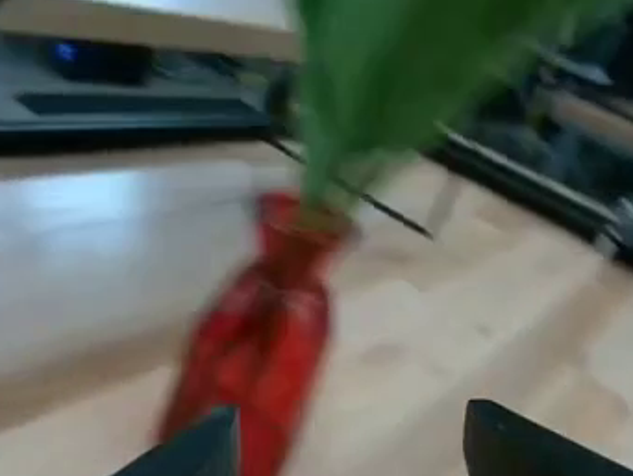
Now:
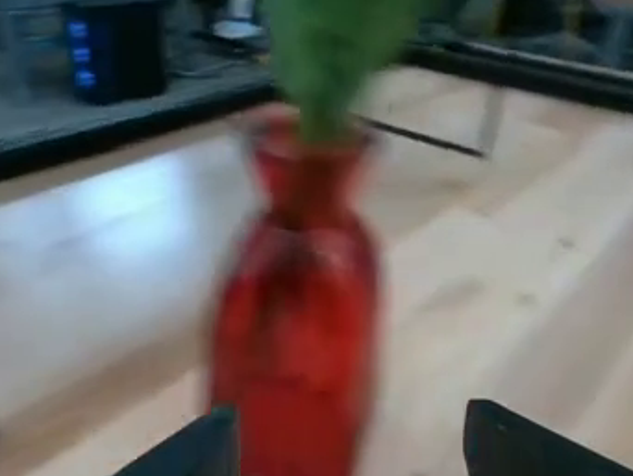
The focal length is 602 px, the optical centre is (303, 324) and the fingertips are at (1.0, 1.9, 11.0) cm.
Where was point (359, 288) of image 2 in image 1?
[314, 341]
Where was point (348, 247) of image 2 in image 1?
[314, 308]
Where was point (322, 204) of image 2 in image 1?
[303, 272]
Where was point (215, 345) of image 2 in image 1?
[187, 362]
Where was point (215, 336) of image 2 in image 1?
[189, 355]
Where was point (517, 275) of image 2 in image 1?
[436, 348]
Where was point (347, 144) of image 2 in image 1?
[333, 227]
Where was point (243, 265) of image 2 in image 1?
[225, 303]
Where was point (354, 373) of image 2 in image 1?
[293, 405]
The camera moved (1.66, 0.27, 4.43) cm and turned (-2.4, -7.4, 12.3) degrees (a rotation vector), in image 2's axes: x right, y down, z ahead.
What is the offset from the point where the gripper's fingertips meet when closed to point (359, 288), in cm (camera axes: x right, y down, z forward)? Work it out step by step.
Match in image 1: (314, 341)
Lens distortion: small
Corrected for the turn = (314, 341) rotated by (2.4, 7.4, -12.3) degrees = (393, 305)
Disparity in x = 393 - 359 = 34 px
Pixels from centre = 393 - 303 = 90 px
Depth = (focal length * move right - pixels from centre * move ahead) / disparity = (602 * 1.66 - 90 * 4.43) / 34 = (999.32 - 398.7) / 34 = 600.62 / 34 = 17.7 cm
Right of the camera = (x - centre x) * depth / focal length = (359 - 303) * 17.7 / 602 = 1.6 cm
Down from the camera = (y - centre y) * depth / focal length = (288 - 324) * 17.7 / 602 = -1.1 cm
From the fingertips = (right, down, depth) - fingertips = (1.6, -1.1, 17.7) - (1.0, 1.9, 11.0) = (0.6, -3.0, 6.7) cm
Is that point where the fingertips would close? no
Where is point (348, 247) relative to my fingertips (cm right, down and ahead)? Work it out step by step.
Match in image 1: (314, 308)
Lens distortion: small
Corrected for the turn = (314, 308) rotated by (2.4, 7.4, -12.3) degrees = (385, 272)
Disparity in x = 385 - 348 = 37 px
Pixels from centre = 385 - 303 = 82 px
Depth = (focal length * move right - pixels from centre * move ahead) / disparity = (602 * 1.66 - 82 * 4.43) / 37 = (999.32 - 363.26) / 37 = 636.06 / 37 = 17.2 cm
Right of the camera = (x - centre x) * depth / focal length = (348 - 303) * 17.2 / 602 = 1.3 cm
Down from the camera = (y - centre y) * depth / focal length = (247 - 324) * 17.2 / 602 = -2.2 cm
From the fingertips = (right, down, depth) - fingertips = (1.3, -2.2, 17.2) - (1.0, 1.9, 11.0) = (0.3, -4.1, 6.2) cm
Is that point where the fingertips would close? no
